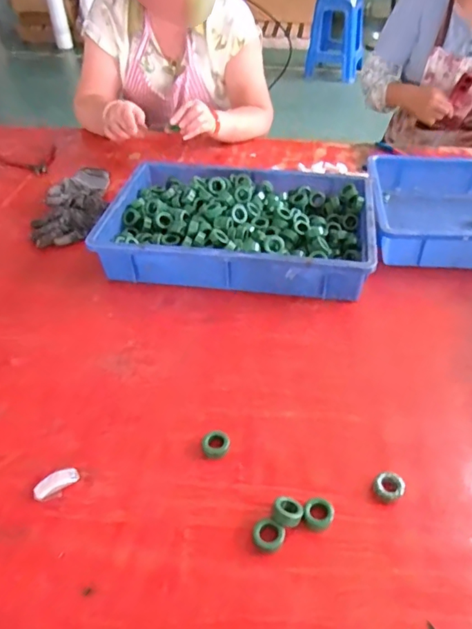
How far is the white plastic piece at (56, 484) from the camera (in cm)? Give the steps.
Edge pixels: (33, 497), (77, 470)
Actual size ~ 5.5 cm
Apparent size = sqrt((77 - 33)**2 + (497 - 470)**2) = 52 px
Focal length ~ 500 px
Distance = focal length * actual size / apparent size = 500 * 5.5 / 52 = 52.9 cm
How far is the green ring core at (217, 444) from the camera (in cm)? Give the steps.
Edge pixels: (216, 430), (216, 459)
Actual size ~ 3.3 cm
Apparent size = 459 - 430 = 29 px
Distance = focal length * actual size / apparent size = 500 * 3.3 / 29 = 56.9 cm
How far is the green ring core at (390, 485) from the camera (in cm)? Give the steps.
Edge pixels: (371, 487), (405, 487)
Actual size ~ 3.6 cm
Apparent size = 405 - 371 = 34 px
Distance = focal length * actual size / apparent size = 500 * 3.6 / 34 = 52.9 cm
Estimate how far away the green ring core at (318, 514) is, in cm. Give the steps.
Edge pixels: (318, 497), (318, 532)
Actual size ~ 3.5 cm
Apparent size = 532 - 497 = 35 px
Distance = focal length * actual size / apparent size = 500 * 3.5 / 35 = 50.0 cm
